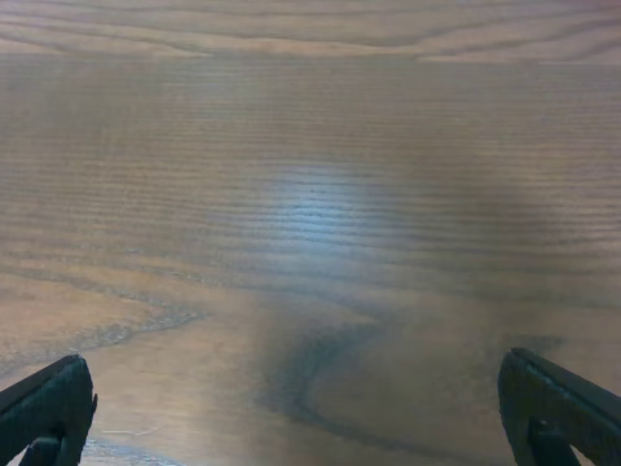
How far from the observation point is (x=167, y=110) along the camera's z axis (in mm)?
256

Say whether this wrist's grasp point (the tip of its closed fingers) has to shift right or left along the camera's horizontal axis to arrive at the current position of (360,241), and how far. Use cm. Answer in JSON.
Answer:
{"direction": "right", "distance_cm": 3.0}

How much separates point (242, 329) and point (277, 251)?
42 millimetres

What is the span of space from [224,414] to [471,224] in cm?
14.9

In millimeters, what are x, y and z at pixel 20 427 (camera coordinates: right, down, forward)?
(-51, 34, 71)

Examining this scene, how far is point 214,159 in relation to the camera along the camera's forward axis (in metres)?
0.24

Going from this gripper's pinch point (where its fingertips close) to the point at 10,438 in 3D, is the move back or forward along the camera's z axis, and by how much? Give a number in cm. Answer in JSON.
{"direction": "back", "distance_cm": 2.6}

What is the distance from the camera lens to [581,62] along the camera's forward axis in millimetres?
277

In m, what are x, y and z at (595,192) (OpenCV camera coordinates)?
(0.150, -0.022, 0.229)

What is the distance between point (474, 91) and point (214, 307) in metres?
0.20

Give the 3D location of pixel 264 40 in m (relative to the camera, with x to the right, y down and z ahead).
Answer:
(-0.032, -0.133, 0.288)

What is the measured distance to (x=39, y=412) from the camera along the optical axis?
76mm

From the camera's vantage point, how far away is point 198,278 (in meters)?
0.20

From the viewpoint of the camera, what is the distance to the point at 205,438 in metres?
0.17

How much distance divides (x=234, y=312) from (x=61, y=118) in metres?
0.17

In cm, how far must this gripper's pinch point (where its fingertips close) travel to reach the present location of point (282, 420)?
8.9

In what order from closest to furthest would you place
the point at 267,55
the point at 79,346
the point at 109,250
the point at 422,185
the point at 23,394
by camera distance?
1. the point at 23,394
2. the point at 79,346
3. the point at 109,250
4. the point at 422,185
5. the point at 267,55

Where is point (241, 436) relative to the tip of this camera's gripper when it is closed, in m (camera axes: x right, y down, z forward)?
(-0.022, 0.048, 0.074)

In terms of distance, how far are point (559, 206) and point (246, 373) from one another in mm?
179

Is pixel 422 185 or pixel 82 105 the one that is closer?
pixel 422 185

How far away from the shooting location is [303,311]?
195mm

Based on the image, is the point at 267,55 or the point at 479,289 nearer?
the point at 479,289

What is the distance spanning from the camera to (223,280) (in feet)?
0.66

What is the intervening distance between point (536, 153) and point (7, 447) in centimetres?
26.1

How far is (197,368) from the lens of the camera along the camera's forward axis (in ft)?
0.60

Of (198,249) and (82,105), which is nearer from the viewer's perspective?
(198,249)

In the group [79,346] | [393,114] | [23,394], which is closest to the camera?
[23,394]
